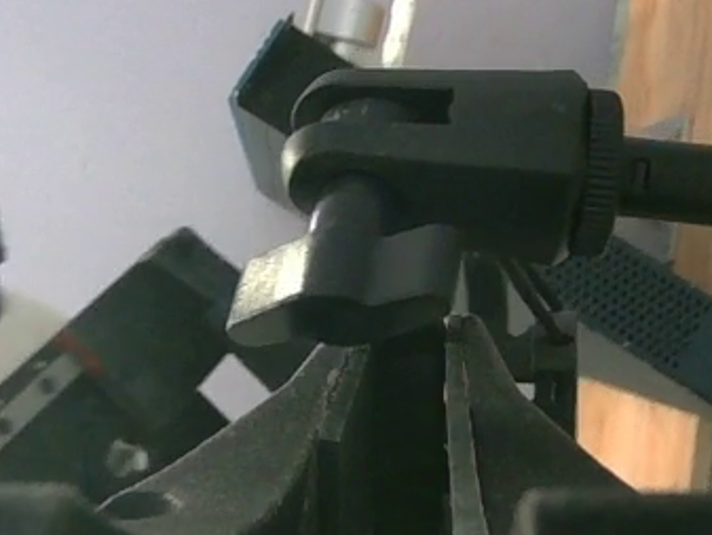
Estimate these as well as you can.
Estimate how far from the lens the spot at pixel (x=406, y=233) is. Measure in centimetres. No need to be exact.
The z-distance from the camera to the spot at pixel (x=406, y=233) is 10 cm.
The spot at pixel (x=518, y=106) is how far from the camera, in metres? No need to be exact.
The distance between the lens and the spot at pixel (x=518, y=106) is 0.11 m.
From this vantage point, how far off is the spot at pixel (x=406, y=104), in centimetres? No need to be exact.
The spot at pixel (x=406, y=104) is at a depth of 11 cm.
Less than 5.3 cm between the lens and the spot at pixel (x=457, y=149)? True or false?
False.
